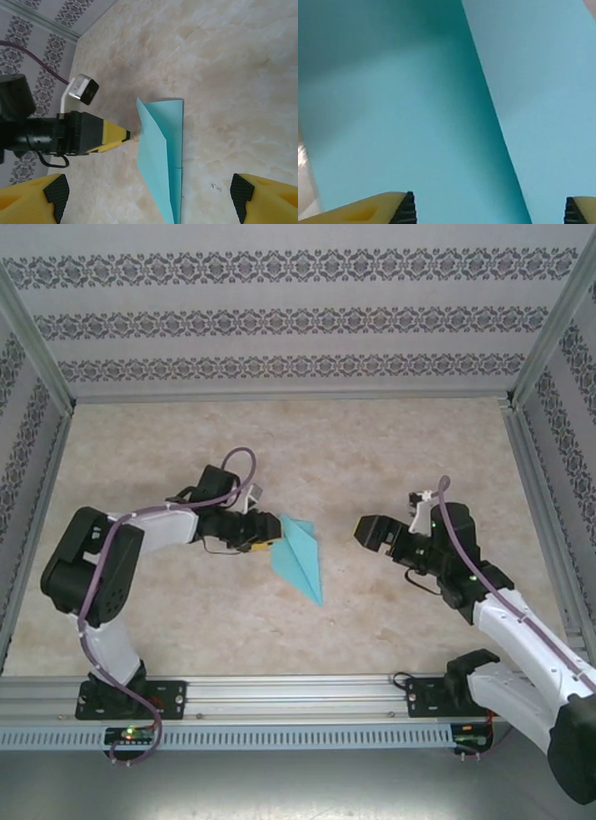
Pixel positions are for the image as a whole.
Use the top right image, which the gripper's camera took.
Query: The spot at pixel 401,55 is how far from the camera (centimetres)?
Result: 11.8 centimetres
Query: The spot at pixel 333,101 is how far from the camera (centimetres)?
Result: 10.9 centimetres
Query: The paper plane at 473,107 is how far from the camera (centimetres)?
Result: 14.4 centimetres
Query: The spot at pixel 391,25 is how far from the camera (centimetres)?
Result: 11.3 centimetres
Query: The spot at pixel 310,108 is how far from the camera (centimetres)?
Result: 10.5 centimetres
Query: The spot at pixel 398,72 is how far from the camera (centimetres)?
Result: 12.0 centimetres
